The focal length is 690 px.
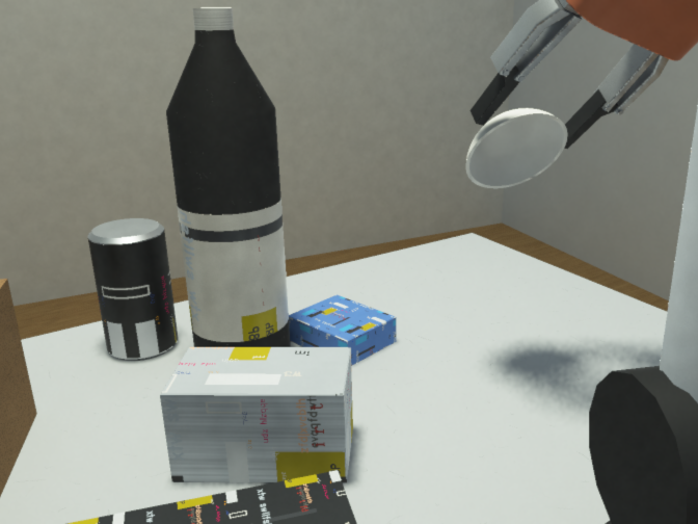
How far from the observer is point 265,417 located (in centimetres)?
47.3

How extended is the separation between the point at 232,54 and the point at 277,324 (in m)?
0.233

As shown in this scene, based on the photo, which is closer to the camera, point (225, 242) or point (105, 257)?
point (225, 242)

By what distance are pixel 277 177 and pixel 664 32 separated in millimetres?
317

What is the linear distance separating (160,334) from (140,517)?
0.853 feet

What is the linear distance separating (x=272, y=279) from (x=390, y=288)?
23.4 centimetres

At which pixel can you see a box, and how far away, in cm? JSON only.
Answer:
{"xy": [259, 414], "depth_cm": 47.2}

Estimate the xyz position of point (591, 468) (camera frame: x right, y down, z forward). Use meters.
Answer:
(0.176, 0.150, 0.491)

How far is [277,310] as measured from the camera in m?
0.621

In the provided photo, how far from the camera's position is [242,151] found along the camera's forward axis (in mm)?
554

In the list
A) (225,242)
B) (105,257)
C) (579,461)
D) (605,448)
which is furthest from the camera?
(105,257)

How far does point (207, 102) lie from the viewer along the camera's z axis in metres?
0.541

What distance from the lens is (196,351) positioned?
525 millimetres

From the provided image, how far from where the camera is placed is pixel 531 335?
688 mm

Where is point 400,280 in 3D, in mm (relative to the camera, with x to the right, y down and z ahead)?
(62, 22, 833)

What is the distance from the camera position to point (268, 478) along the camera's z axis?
0.491 metres

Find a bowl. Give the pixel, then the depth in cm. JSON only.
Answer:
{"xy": [515, 148], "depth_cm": 57.8}

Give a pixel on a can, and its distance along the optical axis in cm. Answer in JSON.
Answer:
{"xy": [134, 288], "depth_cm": 63.7}

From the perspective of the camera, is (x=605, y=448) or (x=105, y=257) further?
(x=105, y=257)

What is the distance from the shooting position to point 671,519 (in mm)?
286
